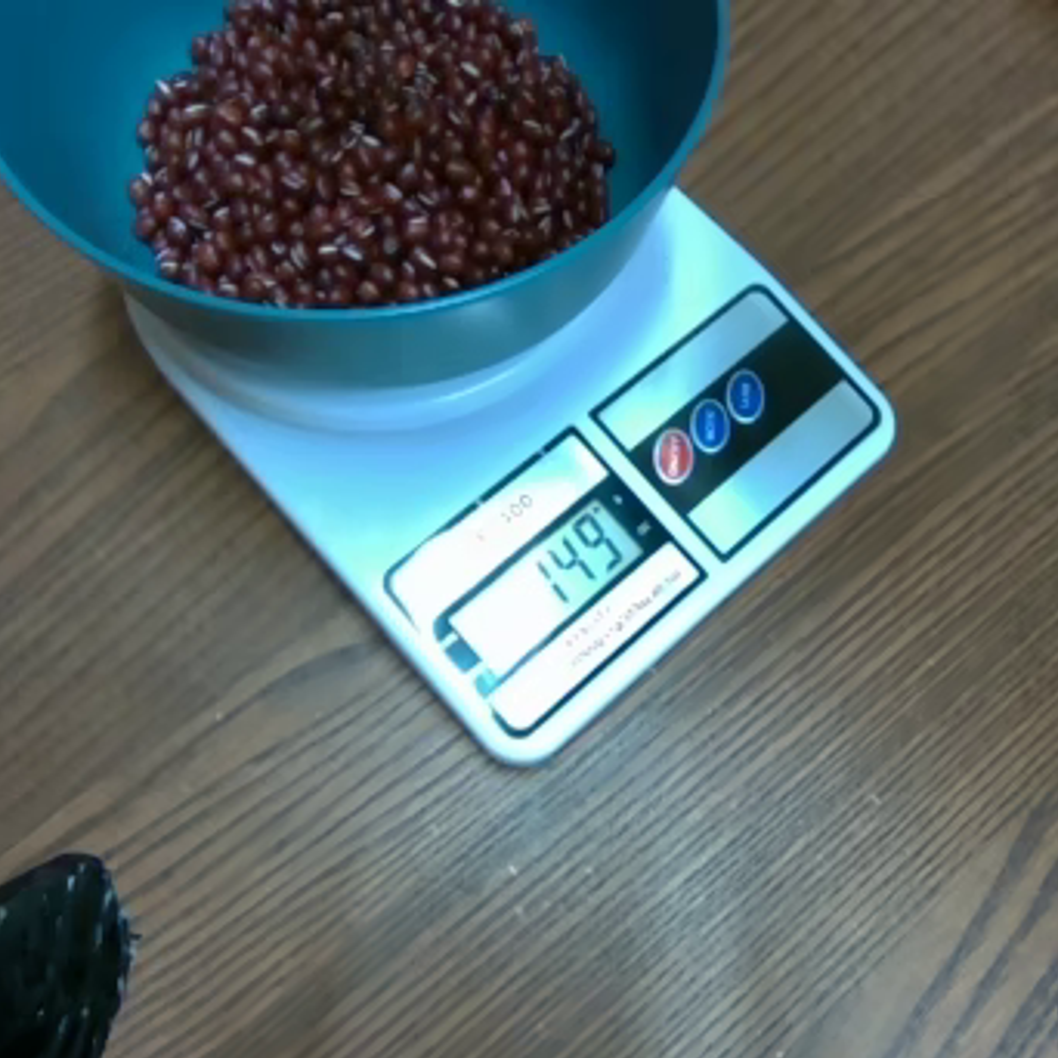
* **Distance (the blue bowl at 60,60, the display at 583,555):** 6.9 in.
* **the display at 583,555 span:** 2.0 in.
* **the display at 583,555_width:** 0.8 in.
* **distance from camera to the display at 583,555:** 10.6 in.
* **measured depth of the white scale:** 10.7 in.
